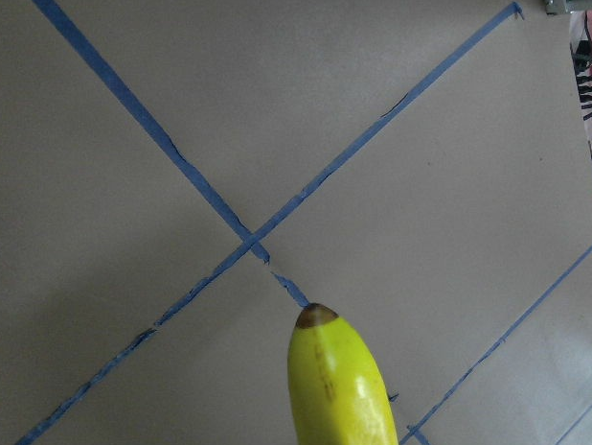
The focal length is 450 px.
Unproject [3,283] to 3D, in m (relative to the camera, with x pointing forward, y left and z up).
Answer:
(0.304, 0.201, -0.042)

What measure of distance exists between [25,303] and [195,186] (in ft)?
0.481

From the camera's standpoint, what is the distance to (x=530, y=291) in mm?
618

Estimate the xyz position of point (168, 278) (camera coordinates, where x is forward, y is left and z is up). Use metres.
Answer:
(0.360, 0.104, -0.045)

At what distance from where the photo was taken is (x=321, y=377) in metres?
0.172

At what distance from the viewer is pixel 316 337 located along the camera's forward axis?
180 millimetres

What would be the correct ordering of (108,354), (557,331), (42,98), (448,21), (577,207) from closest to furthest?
(42,98) < (108,354) < (448,21) < (577,207) < (557,331)

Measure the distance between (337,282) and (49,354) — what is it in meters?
0.258

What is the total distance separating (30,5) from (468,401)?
0.678 m

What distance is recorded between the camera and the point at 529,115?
493 millimetres

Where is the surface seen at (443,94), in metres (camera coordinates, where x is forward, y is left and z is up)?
(0.426, -0.140, 0.122)

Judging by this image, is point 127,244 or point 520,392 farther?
point 520,392

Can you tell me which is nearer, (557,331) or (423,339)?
(423,339)

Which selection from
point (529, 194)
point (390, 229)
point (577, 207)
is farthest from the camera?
point (577, 207)

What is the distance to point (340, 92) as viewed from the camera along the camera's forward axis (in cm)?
37.5

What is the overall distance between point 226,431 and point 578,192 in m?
0.528

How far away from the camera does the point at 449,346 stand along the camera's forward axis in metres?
0.575

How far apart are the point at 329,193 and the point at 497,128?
0.697 ft

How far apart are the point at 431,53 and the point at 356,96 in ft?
0.282

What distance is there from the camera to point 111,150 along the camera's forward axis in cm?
30.8

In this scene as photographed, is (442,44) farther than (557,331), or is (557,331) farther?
(557,331)

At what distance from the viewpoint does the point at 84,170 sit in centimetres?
30.4

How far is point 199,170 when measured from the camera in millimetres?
342
